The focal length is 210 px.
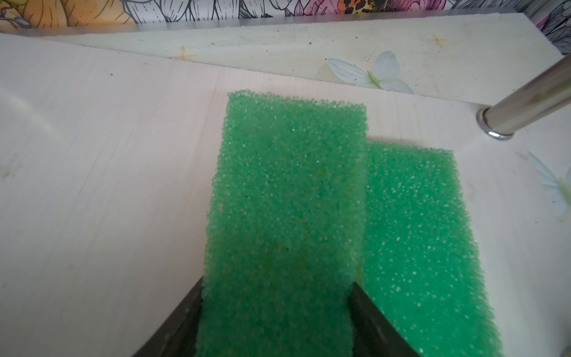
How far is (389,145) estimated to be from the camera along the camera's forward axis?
0.137 m

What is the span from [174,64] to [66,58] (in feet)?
0.286

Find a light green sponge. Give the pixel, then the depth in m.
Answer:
(285, 200), 0.087 m

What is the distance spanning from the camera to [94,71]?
15.7 cm

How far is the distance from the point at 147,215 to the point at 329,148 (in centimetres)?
11.4

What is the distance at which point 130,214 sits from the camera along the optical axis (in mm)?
123

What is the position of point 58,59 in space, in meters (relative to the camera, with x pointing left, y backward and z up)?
(0.188, -0.157, 0.092)

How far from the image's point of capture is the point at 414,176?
0.427ft

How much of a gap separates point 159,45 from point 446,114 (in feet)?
1.096

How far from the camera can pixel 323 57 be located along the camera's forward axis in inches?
11.10

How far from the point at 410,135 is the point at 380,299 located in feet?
0.394

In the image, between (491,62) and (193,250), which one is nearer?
(193,250)

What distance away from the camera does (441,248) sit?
116 millimetres

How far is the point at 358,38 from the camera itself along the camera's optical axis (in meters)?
0.305

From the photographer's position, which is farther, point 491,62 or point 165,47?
point 491,62

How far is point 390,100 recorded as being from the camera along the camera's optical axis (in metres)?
0.178

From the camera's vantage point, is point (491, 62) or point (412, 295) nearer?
point (412, 295)

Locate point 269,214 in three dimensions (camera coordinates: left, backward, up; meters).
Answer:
(0.007, -0.085, -0.014)
